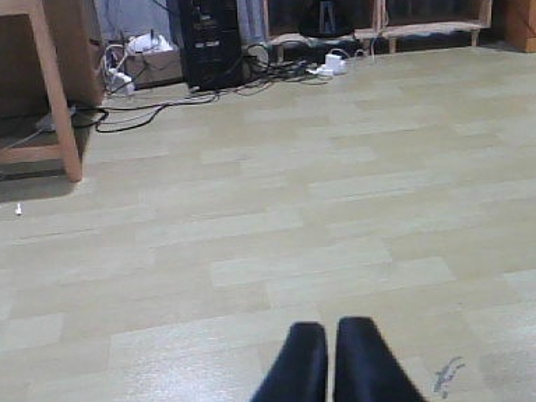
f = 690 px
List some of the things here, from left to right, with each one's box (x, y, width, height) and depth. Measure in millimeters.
- white power strip: [35, 106, 42, 27]; 2741 mm
- white power strip: [106, 68, 29, 28]; 3138 mm

